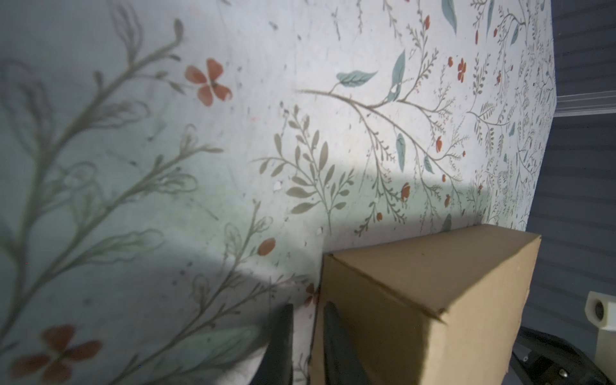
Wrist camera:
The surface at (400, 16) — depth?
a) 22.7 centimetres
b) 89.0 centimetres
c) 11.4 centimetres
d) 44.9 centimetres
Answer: c)
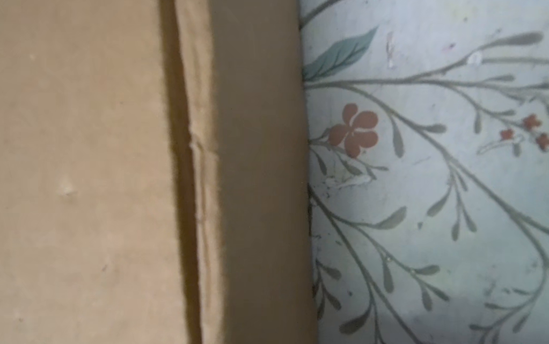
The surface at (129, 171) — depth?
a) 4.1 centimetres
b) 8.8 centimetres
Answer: b)
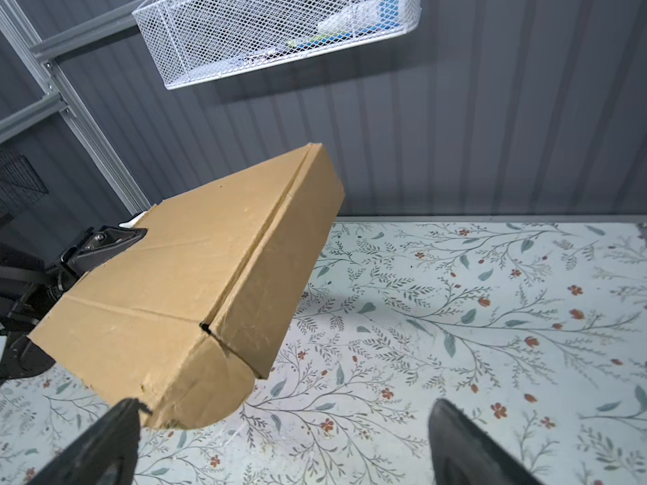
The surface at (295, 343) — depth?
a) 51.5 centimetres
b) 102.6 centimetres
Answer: a)
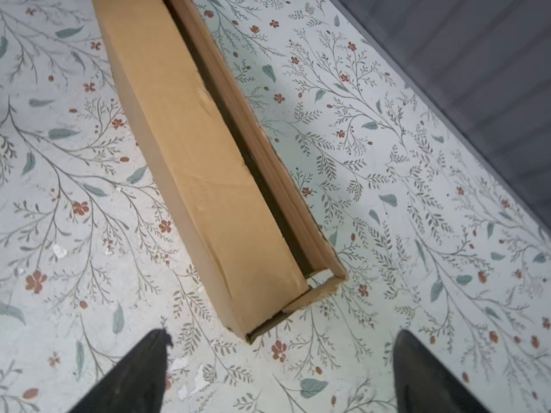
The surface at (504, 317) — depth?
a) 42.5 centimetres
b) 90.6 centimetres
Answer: a)
